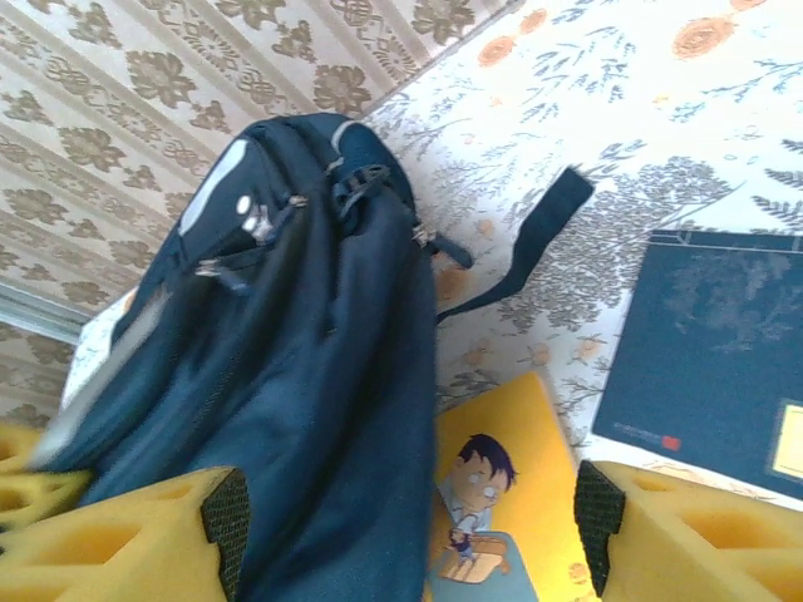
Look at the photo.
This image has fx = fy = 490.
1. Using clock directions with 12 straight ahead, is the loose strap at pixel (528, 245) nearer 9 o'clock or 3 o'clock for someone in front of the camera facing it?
9 o'clock
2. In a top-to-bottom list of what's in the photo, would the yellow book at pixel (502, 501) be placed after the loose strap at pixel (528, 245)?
yes
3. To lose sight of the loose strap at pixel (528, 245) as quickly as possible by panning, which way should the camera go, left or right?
left
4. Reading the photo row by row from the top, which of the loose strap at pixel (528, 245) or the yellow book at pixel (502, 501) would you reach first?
the loose strap
